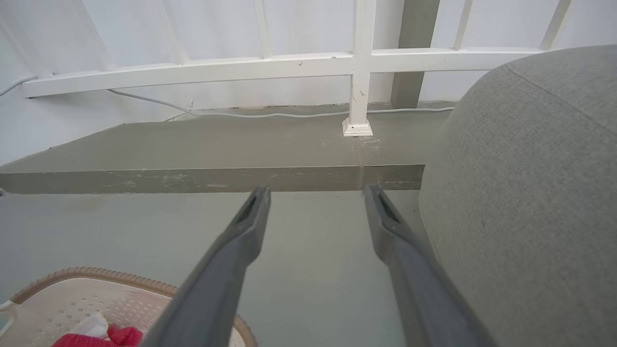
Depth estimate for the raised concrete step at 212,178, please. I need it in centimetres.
Around 53.5 cm.
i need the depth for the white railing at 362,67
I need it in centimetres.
Depth: 49.6 cm.
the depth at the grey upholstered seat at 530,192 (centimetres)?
I'd say 15.7 cm.
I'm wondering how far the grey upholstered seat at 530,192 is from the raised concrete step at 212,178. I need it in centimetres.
Straight line: 52.9 cm.
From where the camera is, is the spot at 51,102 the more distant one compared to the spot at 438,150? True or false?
true
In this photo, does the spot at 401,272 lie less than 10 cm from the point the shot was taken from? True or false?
true
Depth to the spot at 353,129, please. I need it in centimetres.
58.2 cm.
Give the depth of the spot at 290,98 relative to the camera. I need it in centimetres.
79.2 cm or so.
